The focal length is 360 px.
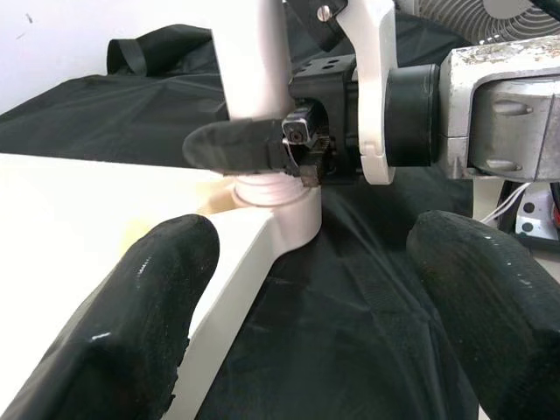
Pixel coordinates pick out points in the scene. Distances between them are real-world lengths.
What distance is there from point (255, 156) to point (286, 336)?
0.317ft

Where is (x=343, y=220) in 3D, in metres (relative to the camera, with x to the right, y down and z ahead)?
(0.044, 0.005, 0.249)

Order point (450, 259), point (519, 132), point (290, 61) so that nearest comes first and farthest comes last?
point (450, 259)
point (519, 132)
point (290, 61)

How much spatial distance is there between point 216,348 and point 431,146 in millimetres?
130

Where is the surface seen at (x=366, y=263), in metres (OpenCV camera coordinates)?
(0.053, 0.031, 0.219)

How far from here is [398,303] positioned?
19.3 cm

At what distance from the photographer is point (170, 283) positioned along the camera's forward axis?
0.07 metres

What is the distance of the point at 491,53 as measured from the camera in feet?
0.42

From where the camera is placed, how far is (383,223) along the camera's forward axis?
240 mm

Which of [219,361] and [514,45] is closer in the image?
[514,45]

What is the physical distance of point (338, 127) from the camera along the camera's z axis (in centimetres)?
15.6

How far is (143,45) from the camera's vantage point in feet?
1.74

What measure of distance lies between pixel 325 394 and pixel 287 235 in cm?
9.1

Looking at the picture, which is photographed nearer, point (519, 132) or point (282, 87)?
point (519, 132)

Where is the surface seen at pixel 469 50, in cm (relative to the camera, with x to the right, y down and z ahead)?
(7.1, -6.2, 13.2)

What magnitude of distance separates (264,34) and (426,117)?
3.14 inches

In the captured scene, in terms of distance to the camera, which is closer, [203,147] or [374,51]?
[374,51]

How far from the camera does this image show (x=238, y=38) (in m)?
0.16

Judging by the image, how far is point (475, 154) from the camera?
138 millimetres

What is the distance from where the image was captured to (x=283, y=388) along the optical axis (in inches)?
6.74

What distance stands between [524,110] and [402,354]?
120 mm

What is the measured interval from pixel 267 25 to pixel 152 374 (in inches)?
5.80

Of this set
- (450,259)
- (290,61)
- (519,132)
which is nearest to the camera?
(450,259)
